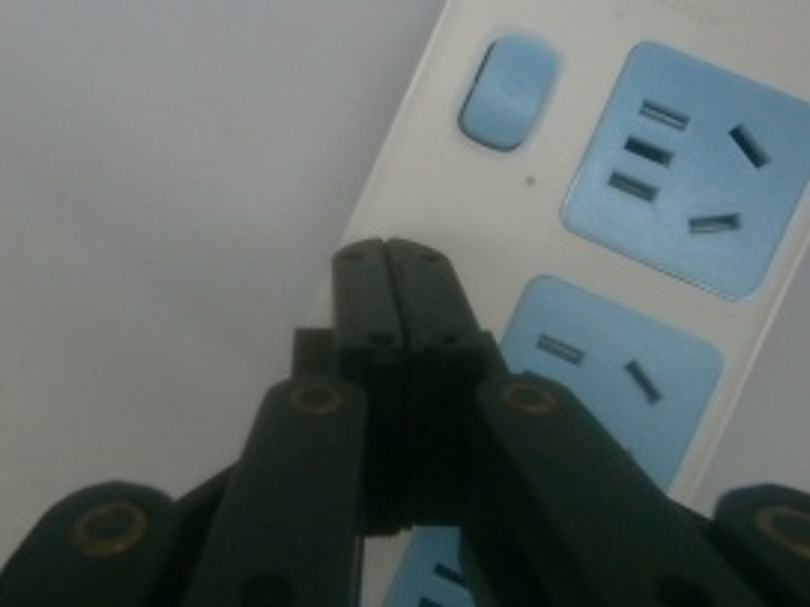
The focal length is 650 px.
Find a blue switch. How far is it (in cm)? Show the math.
Pixel: (515, 76)
Edges: (485, 146), (533, 39)
Apparent size = √((533 - 485)² + (146 - 39)²) = 117 px
True size ≈ 1.9 cm
Depth = focal length · true size / apparent size = 650 · 1.9 / 117 = 10.6 cm
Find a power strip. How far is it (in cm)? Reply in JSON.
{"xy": [671, 31], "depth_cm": 10.7}
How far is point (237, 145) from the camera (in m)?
0.144
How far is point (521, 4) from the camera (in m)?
0.109
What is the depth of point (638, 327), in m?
0.107
